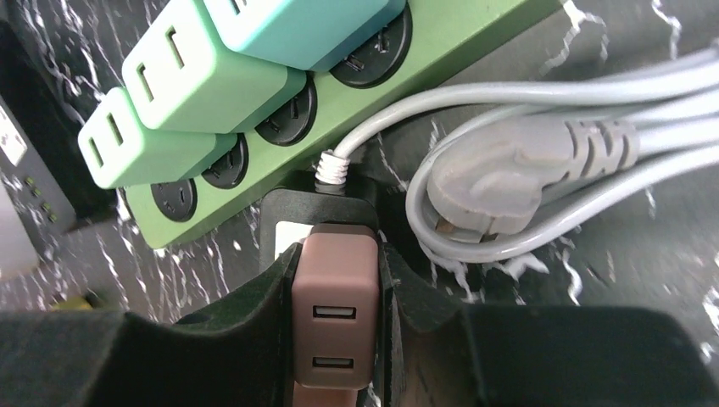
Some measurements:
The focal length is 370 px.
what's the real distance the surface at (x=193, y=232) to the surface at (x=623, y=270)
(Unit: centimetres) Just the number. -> 21
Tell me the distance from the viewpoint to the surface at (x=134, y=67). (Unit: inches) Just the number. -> 5
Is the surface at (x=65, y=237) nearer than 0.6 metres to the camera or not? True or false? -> true
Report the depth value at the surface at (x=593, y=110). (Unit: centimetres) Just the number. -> 12
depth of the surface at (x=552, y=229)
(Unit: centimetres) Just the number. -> 13
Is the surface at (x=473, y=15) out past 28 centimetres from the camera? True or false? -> false
